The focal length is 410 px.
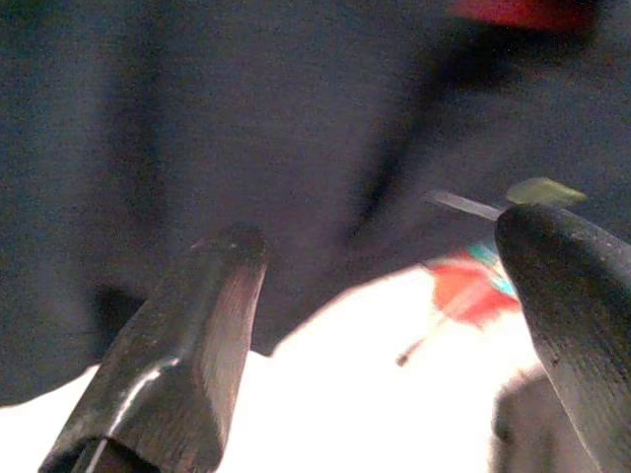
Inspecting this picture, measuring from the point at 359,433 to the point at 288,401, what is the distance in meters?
0.18

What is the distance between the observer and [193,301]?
63 mm

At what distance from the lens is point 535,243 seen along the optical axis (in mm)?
83

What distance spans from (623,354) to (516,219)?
1.47 inches

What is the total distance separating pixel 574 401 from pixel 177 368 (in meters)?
0.07

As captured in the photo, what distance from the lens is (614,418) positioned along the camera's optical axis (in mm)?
63

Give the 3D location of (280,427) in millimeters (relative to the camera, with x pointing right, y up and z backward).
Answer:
(-71, -386, -824)

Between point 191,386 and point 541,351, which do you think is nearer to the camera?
point 191,386

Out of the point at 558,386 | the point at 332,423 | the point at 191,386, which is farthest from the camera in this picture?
the point at 332,423

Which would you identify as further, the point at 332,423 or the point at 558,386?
the point at 332,423

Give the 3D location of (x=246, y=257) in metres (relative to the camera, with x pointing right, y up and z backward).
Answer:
(-0.013, -0.004, -0.078)

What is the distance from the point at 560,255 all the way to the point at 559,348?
0.02m

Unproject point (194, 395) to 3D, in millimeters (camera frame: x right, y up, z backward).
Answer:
(-17, -22, -57)

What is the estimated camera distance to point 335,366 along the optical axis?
92.1 cm

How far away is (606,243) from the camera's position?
0.239ft

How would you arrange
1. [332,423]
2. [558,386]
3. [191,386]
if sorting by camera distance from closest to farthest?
[191,386], [558,386], [332,423]

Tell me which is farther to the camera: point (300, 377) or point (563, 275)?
point (300, 377)

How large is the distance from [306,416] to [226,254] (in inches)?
34.01

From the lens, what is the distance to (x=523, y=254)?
0.09 m

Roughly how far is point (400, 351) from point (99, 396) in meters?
1.02

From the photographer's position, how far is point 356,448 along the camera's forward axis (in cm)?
87.2

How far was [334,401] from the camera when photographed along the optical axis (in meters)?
0.89

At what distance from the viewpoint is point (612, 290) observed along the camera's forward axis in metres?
0.07
